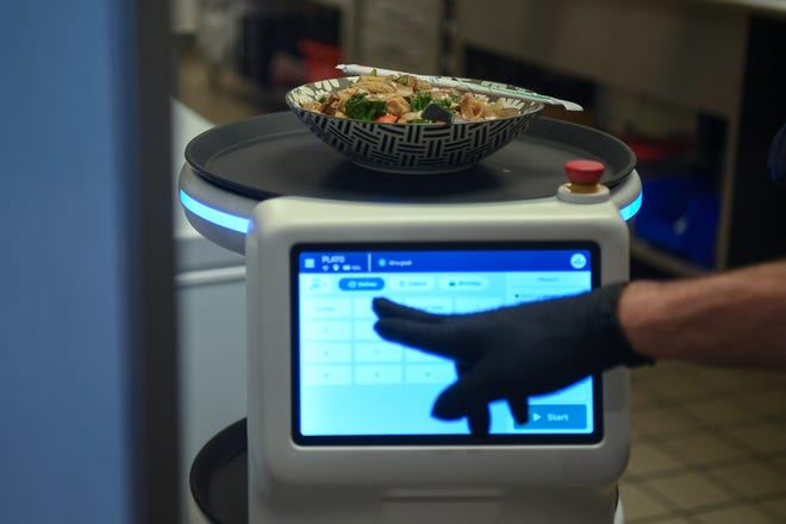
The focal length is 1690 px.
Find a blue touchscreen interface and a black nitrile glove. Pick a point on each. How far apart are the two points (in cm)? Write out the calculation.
Blue touchscreen interface: at (413, 378), depth ≈ 124.2 cm
Black nitrile glove: at (515, 348), depth ≈ 121.6 cm
Gap across the image ≈ 7.6 cm
Depth gap = 124.2 - 121.6 = 2.6 cm
Total distance = √(gap across the image² + depth gap²) = √(7.6² + 2.6²) = 8.0 cm
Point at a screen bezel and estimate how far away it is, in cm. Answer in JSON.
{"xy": [432, 438], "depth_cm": 124.7}
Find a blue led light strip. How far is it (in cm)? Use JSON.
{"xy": [244, 222], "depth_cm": 132.0}
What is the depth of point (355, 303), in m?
1.23
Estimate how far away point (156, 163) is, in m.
0.86
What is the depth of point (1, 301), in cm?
100.9
